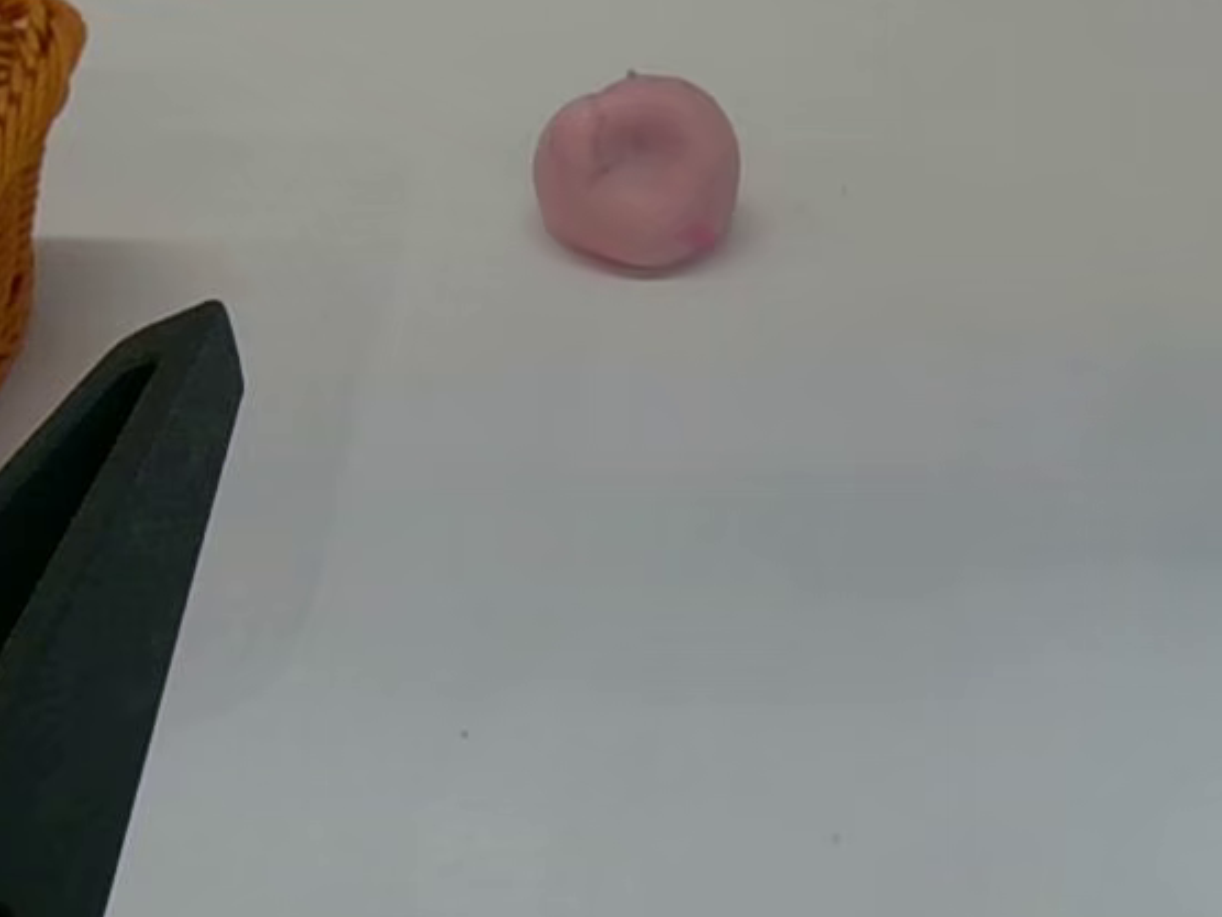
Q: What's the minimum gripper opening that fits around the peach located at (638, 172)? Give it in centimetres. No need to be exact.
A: 7 cm or so.
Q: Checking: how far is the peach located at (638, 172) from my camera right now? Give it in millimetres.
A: The depth is 450 mm.
